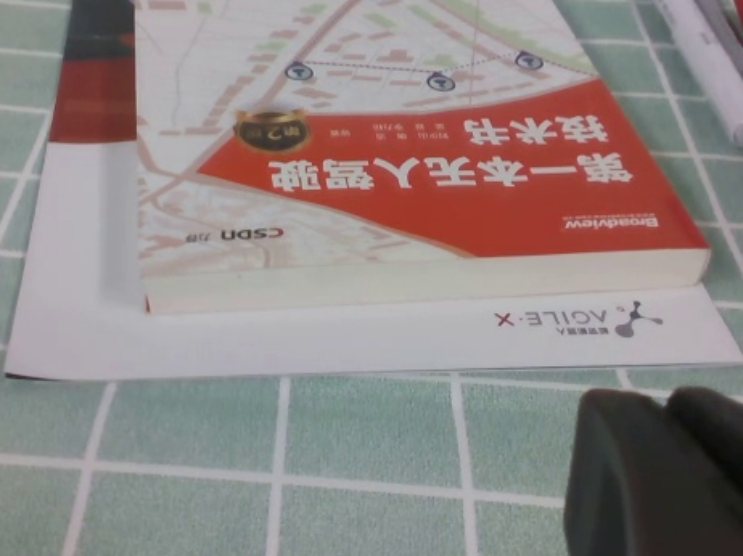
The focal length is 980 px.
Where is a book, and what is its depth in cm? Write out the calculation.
Position in the image: (380, 122)
Edges: (138, 113), (614, 101)
Span in pixels = √((614 − 138)² + (113 − 101)²) = 476 px
Real span ≈ 18.4 cm
Distance = focal length × real span / span in pixels = 980 × 18.4 / 476 = 37.9 cm
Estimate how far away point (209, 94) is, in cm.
39.0
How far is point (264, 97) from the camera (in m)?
0.387
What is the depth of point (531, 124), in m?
0.366
